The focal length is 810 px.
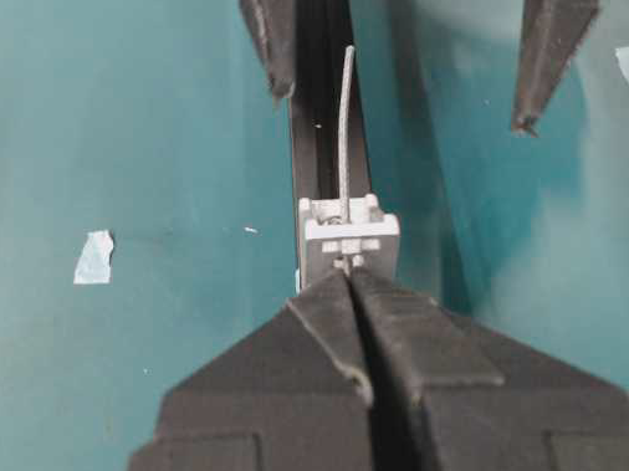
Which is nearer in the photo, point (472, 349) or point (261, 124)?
point (472, 349)

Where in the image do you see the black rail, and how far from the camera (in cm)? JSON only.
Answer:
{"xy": [317, 122], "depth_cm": 22.0}

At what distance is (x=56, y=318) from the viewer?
0.23 m

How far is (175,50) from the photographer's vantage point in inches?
11.24

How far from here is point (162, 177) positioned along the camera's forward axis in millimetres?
253

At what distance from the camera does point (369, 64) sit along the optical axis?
0.28m

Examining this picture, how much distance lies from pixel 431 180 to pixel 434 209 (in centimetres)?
1.1

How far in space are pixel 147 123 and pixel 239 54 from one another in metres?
0.04

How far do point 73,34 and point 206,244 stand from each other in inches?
4.18

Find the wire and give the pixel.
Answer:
(343, 122)

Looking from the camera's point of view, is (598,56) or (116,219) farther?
(598,56)

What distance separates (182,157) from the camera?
0.26 meters

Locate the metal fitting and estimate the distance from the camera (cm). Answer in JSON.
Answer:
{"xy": [348, 235], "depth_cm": 17.6}

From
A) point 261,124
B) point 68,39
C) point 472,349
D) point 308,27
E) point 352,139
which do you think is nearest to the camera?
point 472,349

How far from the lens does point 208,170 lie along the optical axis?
255 mm

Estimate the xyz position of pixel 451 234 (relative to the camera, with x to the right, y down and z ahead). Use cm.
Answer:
(4.1, 0.0, 24.2)

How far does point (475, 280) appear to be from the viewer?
0.764 feet

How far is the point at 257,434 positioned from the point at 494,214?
0.591 ft

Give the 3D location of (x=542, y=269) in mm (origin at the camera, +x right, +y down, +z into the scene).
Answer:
(66, 10, 235)

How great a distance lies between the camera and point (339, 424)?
7.9cm
